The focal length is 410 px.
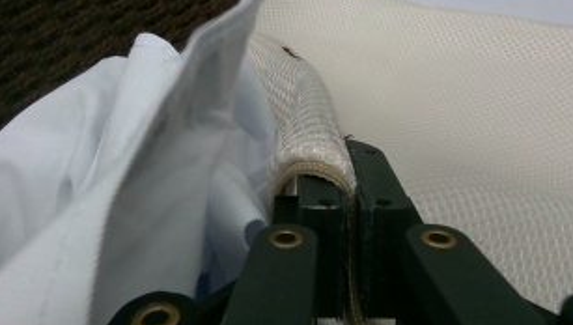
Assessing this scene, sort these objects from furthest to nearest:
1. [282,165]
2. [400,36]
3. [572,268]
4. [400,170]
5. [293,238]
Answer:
[400,36] > [400,170] > [572,268] > [282,165] > [293,238]

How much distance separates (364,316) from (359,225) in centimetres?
1.9

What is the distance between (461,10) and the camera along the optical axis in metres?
0.308

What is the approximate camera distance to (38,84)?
0.242 metres

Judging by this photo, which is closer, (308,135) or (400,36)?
(308,135)

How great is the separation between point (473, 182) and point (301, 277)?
0.153 meters

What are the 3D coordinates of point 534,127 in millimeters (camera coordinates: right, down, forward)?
(136, -19, 215)

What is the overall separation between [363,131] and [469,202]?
0.077 metres

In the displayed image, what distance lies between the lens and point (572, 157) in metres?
0.199

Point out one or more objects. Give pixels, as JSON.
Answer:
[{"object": "cream mesh bag", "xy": [506, 133]}]

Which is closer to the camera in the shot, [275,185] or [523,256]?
[275,185]

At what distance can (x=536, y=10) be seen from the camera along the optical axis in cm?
29.5

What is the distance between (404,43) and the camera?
0.279 meters

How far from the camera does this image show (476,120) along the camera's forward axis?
0.227m

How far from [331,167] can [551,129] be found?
0.594ft

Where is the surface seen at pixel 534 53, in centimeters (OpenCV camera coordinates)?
(15.7, -6.9, 24.7)

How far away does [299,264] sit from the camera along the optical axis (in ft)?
0.216

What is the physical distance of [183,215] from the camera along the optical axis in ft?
0.382
